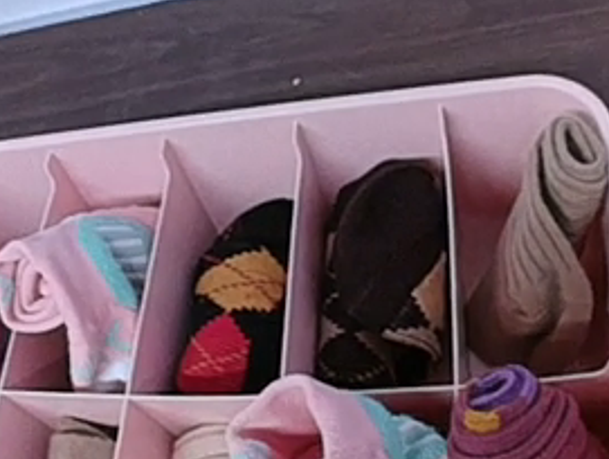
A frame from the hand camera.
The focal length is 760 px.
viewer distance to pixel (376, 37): 17.4 inches
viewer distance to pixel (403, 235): 11.6 inches
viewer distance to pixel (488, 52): 16.2 inches
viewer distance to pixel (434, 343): 11.2 inches
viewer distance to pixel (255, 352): 11.7 inches
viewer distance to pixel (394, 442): 8.8 inches
